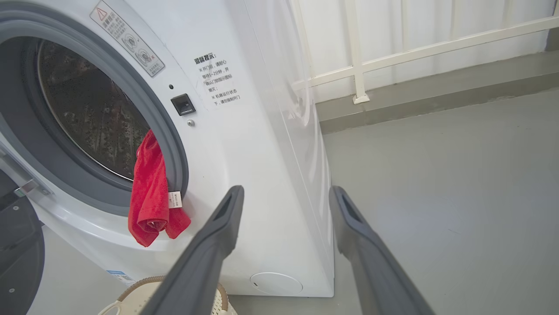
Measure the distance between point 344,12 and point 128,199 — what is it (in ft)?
2.645

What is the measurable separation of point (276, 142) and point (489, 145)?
0.679 meters

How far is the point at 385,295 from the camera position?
0.183 feet

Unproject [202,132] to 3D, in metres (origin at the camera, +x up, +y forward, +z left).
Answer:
(0.025, 0.236, 0.084)

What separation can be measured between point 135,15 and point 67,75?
0.381m

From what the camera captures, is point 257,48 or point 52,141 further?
point 52,141

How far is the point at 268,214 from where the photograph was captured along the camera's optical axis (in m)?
0.273

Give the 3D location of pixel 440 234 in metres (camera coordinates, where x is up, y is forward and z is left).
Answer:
(-0.164, 0.439, -0.337)

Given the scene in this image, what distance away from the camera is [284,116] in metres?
0.242

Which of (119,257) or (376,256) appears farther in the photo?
(119,257)

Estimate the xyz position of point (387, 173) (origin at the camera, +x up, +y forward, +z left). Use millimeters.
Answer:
(-51, 617, -310)

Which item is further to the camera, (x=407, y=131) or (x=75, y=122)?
(x=407, y=131)

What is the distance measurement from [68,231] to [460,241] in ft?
2.523

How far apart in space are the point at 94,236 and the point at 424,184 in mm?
740

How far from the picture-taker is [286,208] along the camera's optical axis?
26.1 cm

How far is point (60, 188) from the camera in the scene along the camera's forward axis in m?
0.347

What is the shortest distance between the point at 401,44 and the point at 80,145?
37.88 inches

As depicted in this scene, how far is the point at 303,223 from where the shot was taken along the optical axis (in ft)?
0.896

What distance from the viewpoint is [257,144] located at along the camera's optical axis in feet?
0.705

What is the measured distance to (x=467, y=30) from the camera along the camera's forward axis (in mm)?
705

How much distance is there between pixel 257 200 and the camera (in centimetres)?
26.2

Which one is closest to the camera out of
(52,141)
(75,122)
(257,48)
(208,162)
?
(257,48)

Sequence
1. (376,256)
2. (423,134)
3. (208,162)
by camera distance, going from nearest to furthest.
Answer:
(376,256) < (208,162) < (423,134)
